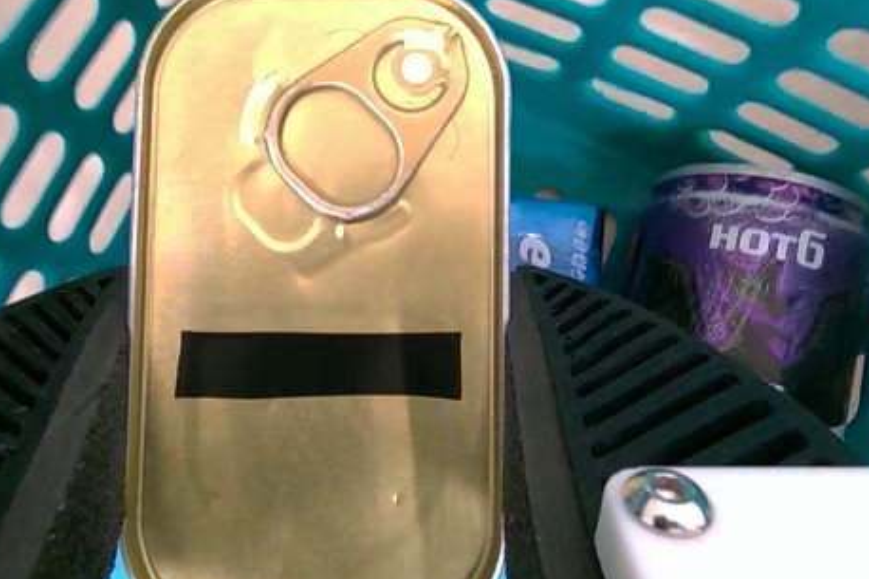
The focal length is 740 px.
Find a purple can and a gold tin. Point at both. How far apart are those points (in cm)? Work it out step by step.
Purple can: at (754, 272), depth ≈ 16.9 cm
Gold tin: at (317, 519), depth ≈ 11.2 cm
Difference across the image ≈ 10.1 cm
Depth difference = 16.9 - 11.2 = 5.7 cm
Distance = √(difference across the image² + depth difference²) = √(10.1² + 5.7²) = 11.6 cm
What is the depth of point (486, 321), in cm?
11.5
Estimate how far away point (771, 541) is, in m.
0.063
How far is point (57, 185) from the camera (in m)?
0.165
